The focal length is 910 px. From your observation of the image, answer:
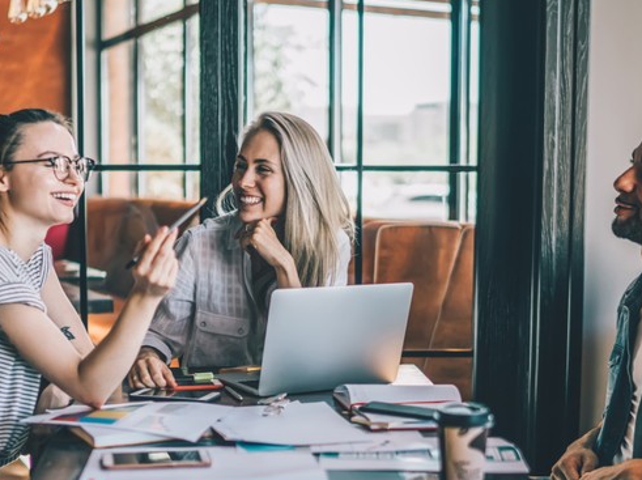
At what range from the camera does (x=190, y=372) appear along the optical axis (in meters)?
2.05

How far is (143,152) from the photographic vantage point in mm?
8236

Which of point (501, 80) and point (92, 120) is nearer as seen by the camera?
point (501, 80)

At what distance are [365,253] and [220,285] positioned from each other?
1.04 m

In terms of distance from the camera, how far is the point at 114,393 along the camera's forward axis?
1.87m

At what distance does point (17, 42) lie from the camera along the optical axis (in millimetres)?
7750

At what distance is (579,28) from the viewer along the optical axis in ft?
7.91

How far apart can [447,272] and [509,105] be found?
0.84 m

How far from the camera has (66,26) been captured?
314 inches

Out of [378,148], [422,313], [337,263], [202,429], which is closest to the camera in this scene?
[202,429]

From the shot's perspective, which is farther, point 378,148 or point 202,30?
point 378,148

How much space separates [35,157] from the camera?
1.91 meters

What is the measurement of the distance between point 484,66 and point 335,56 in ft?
1.46

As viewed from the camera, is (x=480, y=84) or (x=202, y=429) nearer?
(x=202, y=429)

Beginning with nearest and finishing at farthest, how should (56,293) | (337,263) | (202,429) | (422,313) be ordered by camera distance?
(202,429) < (56,293) < (337,263) < (422,313)

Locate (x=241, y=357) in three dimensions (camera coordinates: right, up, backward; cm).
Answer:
(-20, -30, -232)

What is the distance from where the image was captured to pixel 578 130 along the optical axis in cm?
243

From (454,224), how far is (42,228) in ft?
5.27

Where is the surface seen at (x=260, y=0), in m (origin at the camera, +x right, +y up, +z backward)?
(-0.43, 1.72, -6.58)

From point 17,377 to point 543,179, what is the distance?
1.42 m

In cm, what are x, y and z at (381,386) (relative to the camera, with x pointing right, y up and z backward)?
(12, -29, -182)

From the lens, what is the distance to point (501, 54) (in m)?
2.55

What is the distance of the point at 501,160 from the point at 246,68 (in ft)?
2.53
